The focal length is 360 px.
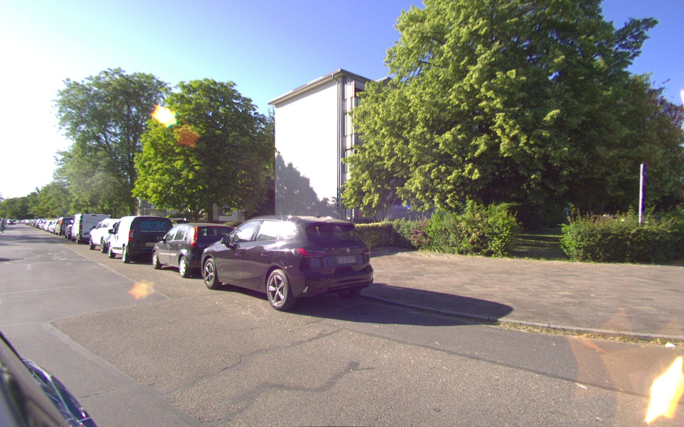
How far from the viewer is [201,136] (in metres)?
22.6

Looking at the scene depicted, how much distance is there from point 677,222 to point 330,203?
1945cm

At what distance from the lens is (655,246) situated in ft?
37.5

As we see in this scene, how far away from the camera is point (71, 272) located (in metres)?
10.6

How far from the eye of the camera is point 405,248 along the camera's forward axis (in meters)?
15.5

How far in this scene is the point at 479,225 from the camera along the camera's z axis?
12.9m

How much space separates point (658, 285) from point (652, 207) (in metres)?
8.45

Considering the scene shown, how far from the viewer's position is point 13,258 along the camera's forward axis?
579 inches

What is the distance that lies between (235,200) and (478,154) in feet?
51.5

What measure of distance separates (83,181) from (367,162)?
138ft

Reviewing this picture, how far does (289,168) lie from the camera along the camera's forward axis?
31.4 meters

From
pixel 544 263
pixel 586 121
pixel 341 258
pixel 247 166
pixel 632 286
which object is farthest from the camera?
pixel 247 166

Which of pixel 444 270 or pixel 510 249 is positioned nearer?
pixel 444 270

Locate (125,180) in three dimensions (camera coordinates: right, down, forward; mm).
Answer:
(-27854, -4048, 46962)

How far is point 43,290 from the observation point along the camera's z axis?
767 centimetres

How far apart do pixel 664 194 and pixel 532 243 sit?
5.08 meters

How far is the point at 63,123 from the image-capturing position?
1726 inches

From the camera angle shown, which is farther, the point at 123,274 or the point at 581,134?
the point at 581,134

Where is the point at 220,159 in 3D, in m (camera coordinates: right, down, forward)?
(-7.47, -3.32, 22.89)

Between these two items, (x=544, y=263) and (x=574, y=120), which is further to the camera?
(x=574, y=120)

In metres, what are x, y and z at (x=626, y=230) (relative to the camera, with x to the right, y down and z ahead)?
(9.29, 0.56, 11.38)

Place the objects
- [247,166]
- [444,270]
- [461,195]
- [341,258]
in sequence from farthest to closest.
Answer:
1. [247,166]
2. [461,195]
3. [444,270]
4. [341,258]

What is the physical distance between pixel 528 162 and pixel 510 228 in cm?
298
